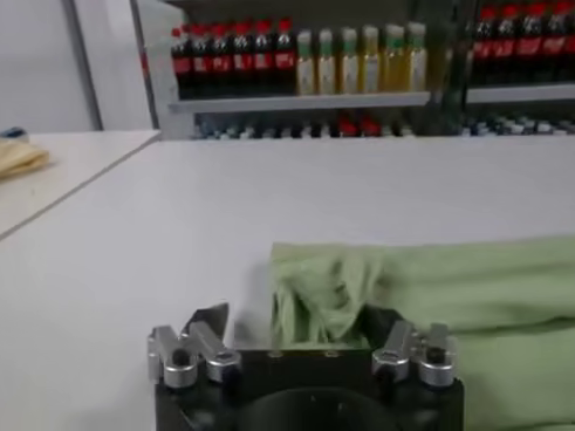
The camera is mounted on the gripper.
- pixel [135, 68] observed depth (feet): 6.5
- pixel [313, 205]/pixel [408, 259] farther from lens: pixel [313, 205]
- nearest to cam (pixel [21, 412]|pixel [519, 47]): pixel [21, 412]
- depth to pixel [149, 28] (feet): 4.1
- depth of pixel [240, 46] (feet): 4.2
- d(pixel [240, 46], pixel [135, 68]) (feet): 3.2
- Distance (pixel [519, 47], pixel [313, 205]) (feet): 3.9
